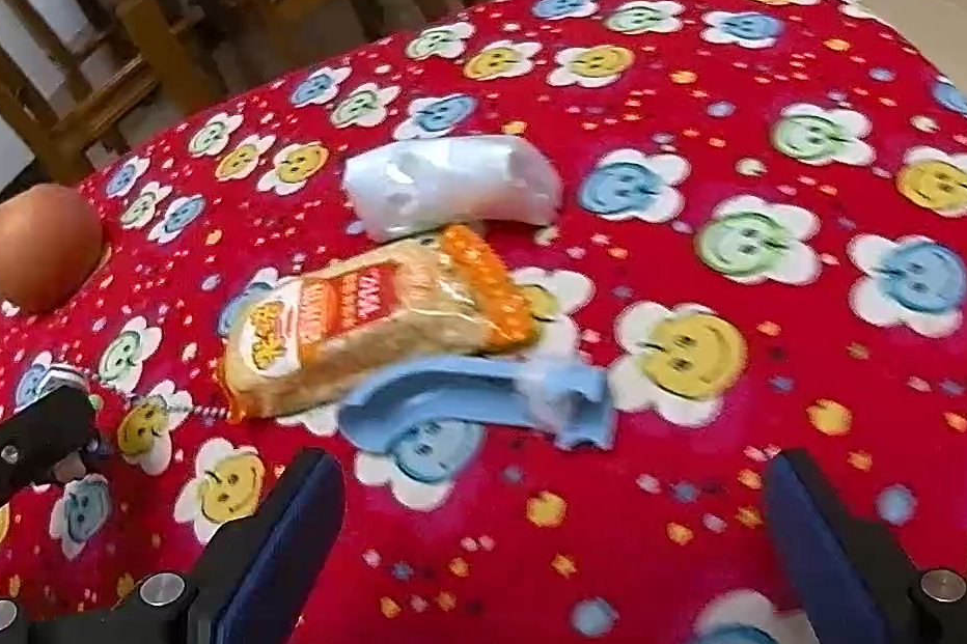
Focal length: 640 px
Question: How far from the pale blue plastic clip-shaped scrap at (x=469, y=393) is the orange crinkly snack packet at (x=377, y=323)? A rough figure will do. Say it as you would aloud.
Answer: three centimetres

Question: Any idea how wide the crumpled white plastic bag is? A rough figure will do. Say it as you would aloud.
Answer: three centimetres

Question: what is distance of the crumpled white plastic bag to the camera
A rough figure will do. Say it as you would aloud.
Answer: twenty centimetres

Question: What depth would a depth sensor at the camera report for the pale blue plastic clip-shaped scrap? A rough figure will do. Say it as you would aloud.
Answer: seventeen centimetres

